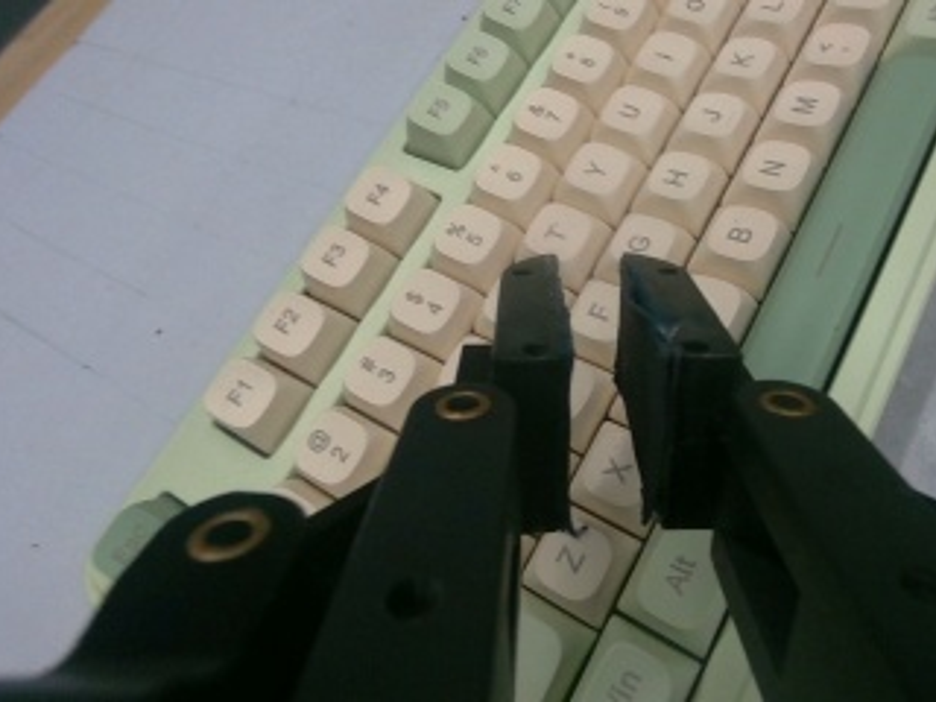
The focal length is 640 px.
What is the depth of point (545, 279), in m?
0.105
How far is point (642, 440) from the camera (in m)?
0.096
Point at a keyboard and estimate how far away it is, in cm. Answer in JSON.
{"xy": [738, 138], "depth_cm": 14.8}
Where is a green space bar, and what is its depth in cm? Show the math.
Position in the image: (802, 323)
Endpoints: (811, 202), (889, 236)
Span in pixels = √((889 - 811)² + (236 - 202)²) = 85 px
True span ≈ 1.7 cm
Distance = focal length × true span / span in pixels = 640 × 1.7 / 85 = 12.8 cm
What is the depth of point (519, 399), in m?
0.083
